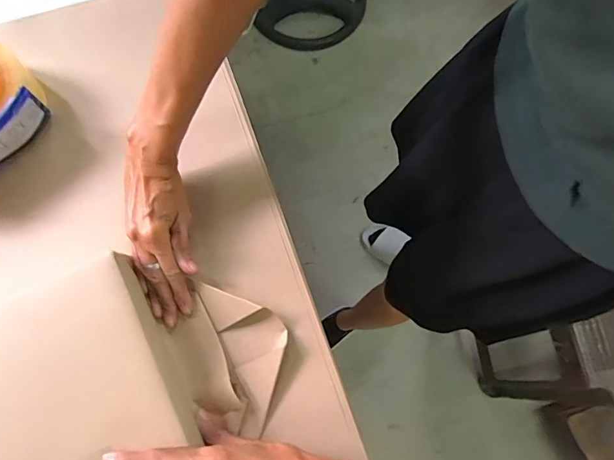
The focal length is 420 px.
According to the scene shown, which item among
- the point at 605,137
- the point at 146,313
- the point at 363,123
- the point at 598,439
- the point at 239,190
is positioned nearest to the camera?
the point at 605,137

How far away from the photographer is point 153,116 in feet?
1.203

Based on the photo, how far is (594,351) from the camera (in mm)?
866

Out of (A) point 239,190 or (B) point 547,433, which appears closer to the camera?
(A) point 239,190

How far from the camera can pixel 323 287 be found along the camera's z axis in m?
1.268

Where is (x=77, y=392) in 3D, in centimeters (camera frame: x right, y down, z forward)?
(-19.0, 13.4, 33.9)

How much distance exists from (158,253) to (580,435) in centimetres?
123.7

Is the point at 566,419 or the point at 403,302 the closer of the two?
the point at 403,302

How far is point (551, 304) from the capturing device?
1.593 ft

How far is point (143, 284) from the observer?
0.412m

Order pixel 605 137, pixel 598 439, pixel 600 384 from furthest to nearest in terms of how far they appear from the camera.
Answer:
pixel 598 439 → pixel 600 384 → pixel 605 137

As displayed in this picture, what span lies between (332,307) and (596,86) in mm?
1065

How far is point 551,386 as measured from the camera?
93.0 centimetres

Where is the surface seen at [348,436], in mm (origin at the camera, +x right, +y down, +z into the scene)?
(38, 188, 381)

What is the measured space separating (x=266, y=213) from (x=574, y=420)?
1.148m

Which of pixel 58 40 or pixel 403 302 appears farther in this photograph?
pixel 403 302

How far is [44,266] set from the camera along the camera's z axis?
1.374 ft

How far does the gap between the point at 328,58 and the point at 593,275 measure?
4.120 ft

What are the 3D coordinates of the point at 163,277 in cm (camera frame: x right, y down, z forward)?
(-13.7, 4.5, 39.7)

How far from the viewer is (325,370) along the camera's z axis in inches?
15.92

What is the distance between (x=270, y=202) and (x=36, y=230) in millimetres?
243

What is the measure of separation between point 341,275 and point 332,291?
0.055 m

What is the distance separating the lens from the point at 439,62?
4.999 feet
